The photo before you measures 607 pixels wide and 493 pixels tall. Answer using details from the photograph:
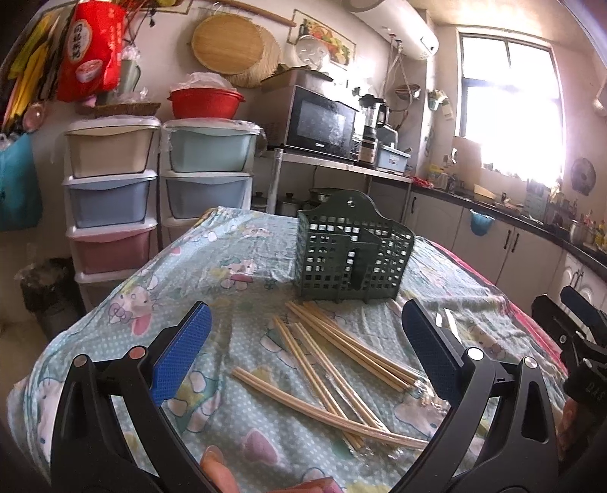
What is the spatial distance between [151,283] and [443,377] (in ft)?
1.203

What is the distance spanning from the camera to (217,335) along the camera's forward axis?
0.782ft

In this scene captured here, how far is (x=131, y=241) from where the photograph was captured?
0.603m

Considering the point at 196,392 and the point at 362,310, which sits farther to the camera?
the point at 362,310

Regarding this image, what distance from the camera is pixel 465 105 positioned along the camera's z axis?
156.9 cm

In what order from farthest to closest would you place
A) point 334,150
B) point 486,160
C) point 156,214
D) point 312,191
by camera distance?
point 486,160 → point 312,191 → point 334,150 → point 156,214

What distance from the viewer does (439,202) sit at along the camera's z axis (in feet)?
4.679

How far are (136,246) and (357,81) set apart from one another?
5.643 feet

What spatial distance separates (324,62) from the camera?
3.573ft

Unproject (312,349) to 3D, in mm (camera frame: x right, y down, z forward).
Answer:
(11, 121, 243)

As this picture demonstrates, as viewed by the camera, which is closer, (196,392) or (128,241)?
(196,392)

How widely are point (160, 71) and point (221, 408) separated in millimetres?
1157

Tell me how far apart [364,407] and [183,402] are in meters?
0.161

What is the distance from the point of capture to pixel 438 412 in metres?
0.156

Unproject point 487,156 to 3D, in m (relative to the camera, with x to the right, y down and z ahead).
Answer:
(1.675, -0.780, 1.517)

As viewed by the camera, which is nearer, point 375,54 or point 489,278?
point 489,278

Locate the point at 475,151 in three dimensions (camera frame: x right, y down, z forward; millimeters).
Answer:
(1537, -808, 1538)

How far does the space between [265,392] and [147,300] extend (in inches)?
8.11

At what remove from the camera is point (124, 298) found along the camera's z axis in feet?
0.813

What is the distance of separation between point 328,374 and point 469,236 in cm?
153.1

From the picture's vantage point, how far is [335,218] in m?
0.378

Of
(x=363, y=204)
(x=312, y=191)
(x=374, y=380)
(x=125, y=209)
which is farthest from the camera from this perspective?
(x=312, y=191)

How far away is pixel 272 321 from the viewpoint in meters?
0.281
